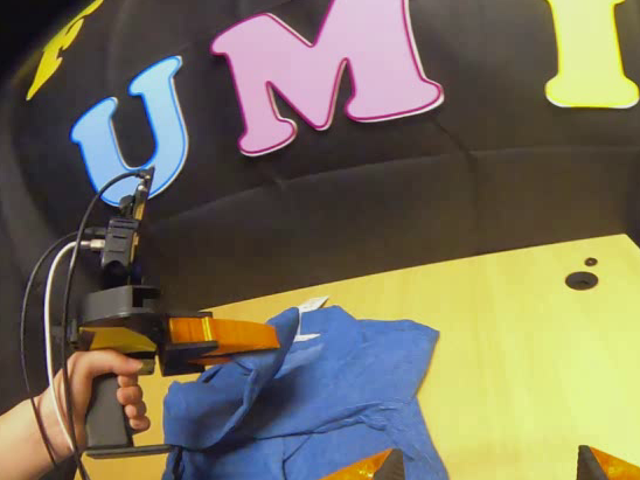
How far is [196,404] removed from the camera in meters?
0.546

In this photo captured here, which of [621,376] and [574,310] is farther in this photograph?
[574,310]

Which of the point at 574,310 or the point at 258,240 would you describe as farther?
the point at 258,240

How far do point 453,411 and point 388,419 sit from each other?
7.6cm

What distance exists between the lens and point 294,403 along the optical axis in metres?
0.465

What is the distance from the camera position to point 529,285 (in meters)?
0.513

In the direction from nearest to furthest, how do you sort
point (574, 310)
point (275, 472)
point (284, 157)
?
point (275, 472) < point (574, 310) < point (284, 157)

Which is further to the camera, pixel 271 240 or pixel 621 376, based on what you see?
pixel 271 240

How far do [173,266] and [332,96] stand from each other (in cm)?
56.9

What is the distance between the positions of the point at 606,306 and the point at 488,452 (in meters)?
0.302

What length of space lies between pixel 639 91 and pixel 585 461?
0.636 metres

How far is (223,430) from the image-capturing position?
446 mm

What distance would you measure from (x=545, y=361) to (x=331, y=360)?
30.3cm

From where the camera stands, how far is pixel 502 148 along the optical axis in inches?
21.17

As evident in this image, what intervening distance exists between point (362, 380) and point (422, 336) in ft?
0.360

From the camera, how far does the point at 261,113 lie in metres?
0.626

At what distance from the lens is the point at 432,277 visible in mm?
649

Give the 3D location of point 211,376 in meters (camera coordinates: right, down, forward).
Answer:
(-0.212, 0.251, 0.617)

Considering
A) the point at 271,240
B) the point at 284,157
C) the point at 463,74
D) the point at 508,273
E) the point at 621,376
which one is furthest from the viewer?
the point at 271,240

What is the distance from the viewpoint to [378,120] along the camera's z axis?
0.578 meters

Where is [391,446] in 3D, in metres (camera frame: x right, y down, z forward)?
(0.059, 0.244, 0.334)

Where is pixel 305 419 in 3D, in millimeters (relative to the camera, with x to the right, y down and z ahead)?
(-35, 248, 427)

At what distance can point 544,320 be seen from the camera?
42.7cm
